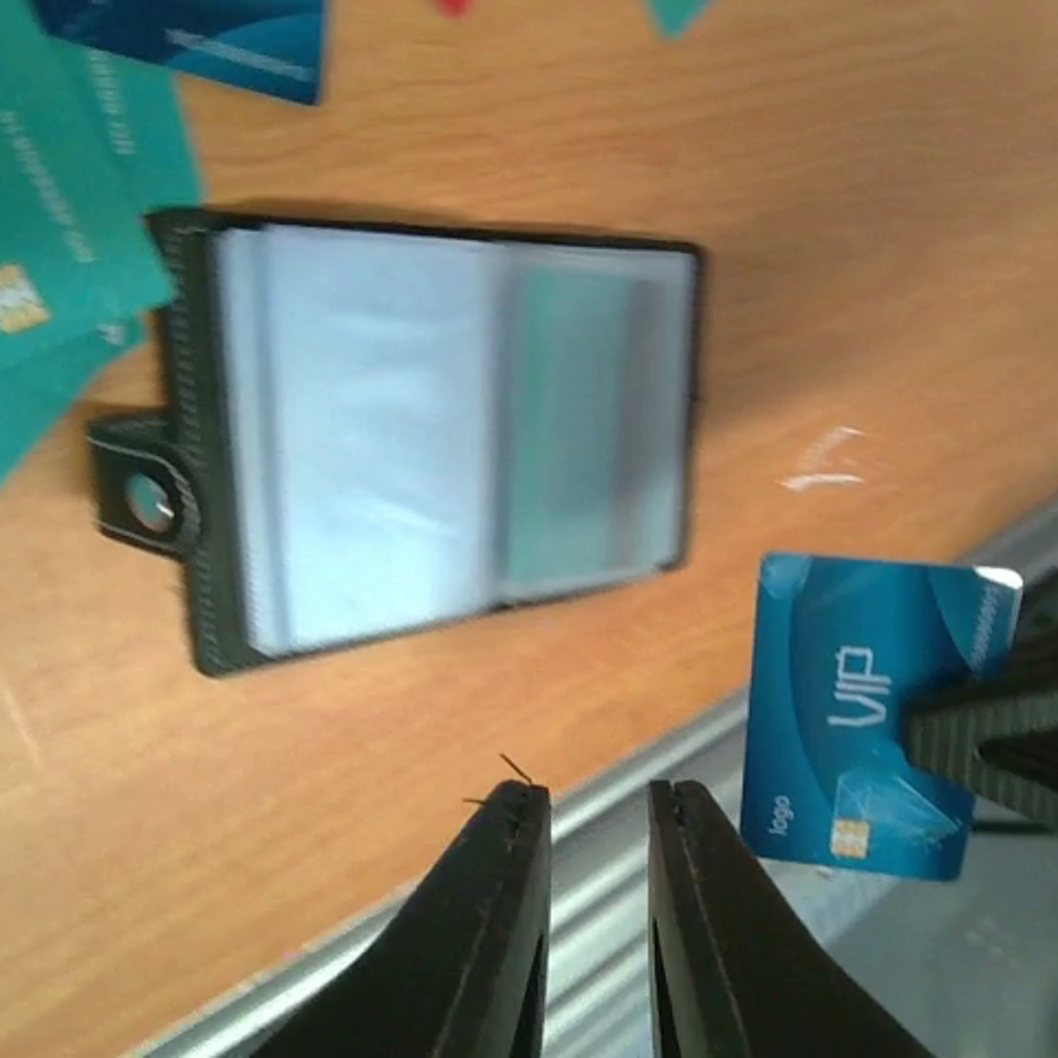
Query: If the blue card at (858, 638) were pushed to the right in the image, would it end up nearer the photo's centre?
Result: no
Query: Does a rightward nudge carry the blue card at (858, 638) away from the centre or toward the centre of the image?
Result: away from the centre
